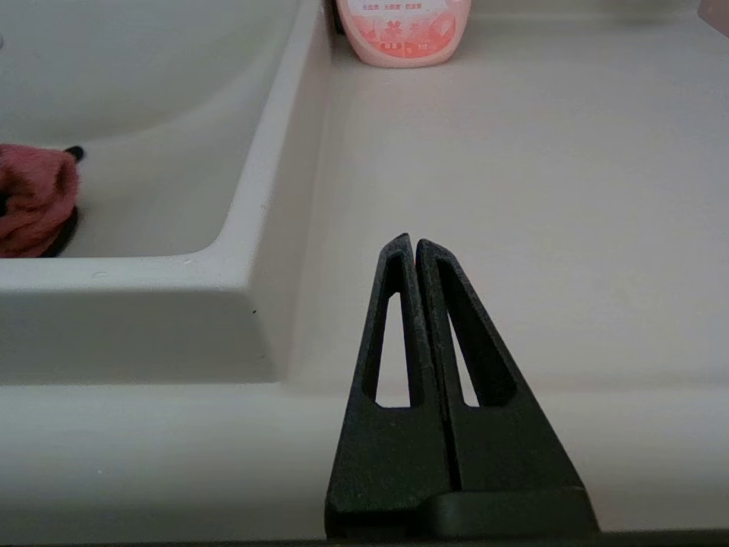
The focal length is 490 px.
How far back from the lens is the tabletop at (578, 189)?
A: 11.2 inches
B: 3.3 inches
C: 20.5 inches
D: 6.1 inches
A
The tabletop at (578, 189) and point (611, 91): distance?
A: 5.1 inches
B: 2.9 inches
A
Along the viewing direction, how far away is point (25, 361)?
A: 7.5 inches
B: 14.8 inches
A
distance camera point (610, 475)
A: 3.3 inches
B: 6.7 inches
B
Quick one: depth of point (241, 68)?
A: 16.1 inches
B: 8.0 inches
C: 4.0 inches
A
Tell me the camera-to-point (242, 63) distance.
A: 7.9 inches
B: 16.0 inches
B
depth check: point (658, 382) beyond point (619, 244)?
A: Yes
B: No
B
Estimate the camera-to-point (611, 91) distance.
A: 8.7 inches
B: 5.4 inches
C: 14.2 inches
C
